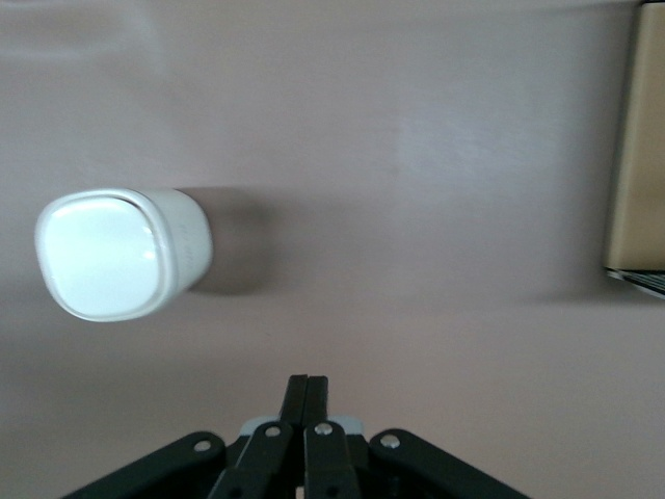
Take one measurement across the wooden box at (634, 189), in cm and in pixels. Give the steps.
Actual size ≈ 27.5 cm
Endpoints: (634, 36), (634, 284)
Size in pixels = 284 − 36 = 248 px
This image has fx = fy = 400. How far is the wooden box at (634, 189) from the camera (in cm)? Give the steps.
Distance from the camera = focal length × actual size ÷ size in pixels = 400 × 27.5 ÷ 248 = 44.4 cm
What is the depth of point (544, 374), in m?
0.520
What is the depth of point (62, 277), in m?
0.393
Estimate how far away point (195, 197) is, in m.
0.509
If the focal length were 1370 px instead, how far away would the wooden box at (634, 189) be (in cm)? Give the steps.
Distance from the camera = focal length × actual size ÷ size in pixels = 1370 × 27.5 ÷ 248 = 151.9 cm
